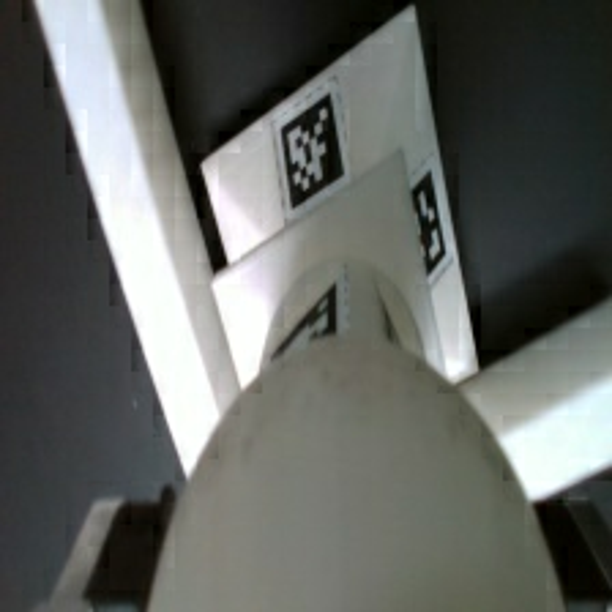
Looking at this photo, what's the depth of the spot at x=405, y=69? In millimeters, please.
155 millimeters.
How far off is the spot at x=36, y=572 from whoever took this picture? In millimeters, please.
229 millimeters.
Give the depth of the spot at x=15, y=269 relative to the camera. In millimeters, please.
195 millimeters.
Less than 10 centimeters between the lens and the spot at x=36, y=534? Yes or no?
No.
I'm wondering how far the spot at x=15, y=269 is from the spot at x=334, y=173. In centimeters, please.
14.8 centimeters.
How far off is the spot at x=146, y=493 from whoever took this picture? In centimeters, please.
21.3 centimeters.
